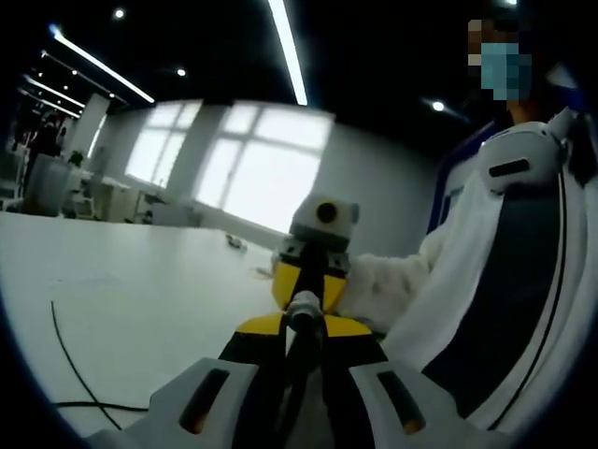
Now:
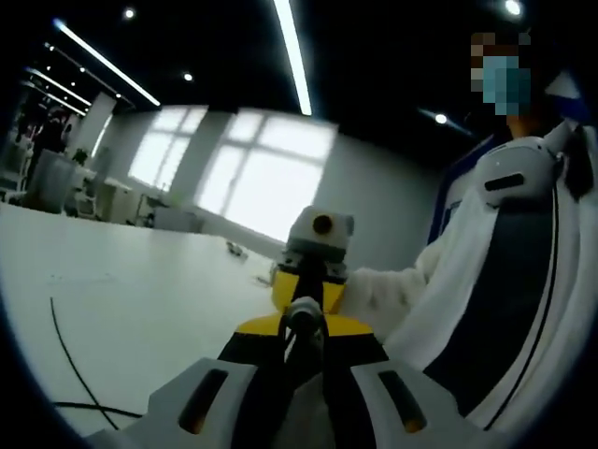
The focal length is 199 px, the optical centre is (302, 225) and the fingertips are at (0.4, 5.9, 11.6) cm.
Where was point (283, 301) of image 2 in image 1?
[284, 295]
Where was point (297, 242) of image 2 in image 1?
[300, 230]
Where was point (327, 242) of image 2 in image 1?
[331, 231]
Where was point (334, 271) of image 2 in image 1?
[336, 263]
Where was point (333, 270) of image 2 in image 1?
[335, 262]
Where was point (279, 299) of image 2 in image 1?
[280, 292]
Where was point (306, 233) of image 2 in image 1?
[309, 221]
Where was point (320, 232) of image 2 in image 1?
[323, 220]
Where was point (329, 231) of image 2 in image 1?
[333, 219]
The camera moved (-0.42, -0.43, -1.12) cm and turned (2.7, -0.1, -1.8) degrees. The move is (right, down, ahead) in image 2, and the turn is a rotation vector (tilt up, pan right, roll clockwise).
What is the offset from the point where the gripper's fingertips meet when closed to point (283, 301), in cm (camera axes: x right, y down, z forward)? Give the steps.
Same point in image 1: (284, 295)
Lens distortion: small
Without the rotation = (284, 295) rotated by (-2.7, 0.1, 1.8) degrees = (282, 305)
Parallax in y = 305 − 301 = 4 px, too small to triangulate
Estimated depth ≈ 15.2 cm
Right of the camera ≈ -1.5 cm
Down from the camera ≈ 6.1 cm
From the fingertips = (right, down, depth) − fingertips = (-1.5, 6.1, 15.2) − (0.4, 5.9, 11.6) = (-1.9, 0.2, 3.6) cm
Would closing now pinch that exact spot? no
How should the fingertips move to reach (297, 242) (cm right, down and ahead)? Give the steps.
Same point in image 1: (300, 230)
Lens distortion: small
Without the rotation = (300, 230) rotated by (-2.7, 0.1, 1.8) degrees = (300, 239)
Parallax in x = 300 − 297 = 3 px, too small to triangulate
Estimated depth ≈ 24.9 cm
Right of the camera = (x − centre x) × depth / focal length = (297 − 302) × 24.9 / 199 = -0.6 cm
Down from the camera = (y − centre y) × depth / focal length = (242 − 225) × 24.9 / 199 = 2.1 cm
From the fingertips = (right, down, depth) − fingertips = (-0.6, 2.1, 24.9) − (0.4, 5.9, 11.6) = (-1.0, -3.8, 13.3) cm
Would closing now pinch that exact spot? no
